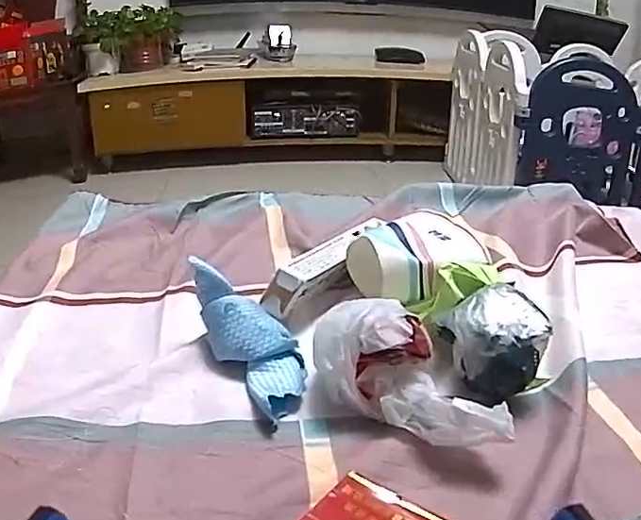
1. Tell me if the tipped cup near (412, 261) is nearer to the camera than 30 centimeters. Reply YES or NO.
NO.
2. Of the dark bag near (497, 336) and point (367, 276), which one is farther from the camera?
Between point (367, 276) and the dark bag near (497, 336), the object deeper in the scene is point (367, 276).
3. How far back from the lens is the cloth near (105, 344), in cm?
The range from the camera to the cloth near (105, 344) is 38.2 centimeters.
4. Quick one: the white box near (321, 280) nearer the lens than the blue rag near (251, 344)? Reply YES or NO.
NO.
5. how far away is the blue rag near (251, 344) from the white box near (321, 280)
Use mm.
A string stretched from the white box near (321, 280) to the blue rag near (251, 344) would measure 79 millimeters.
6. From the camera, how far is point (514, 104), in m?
Point (514, 104) sits 1.486 meters from the camera.
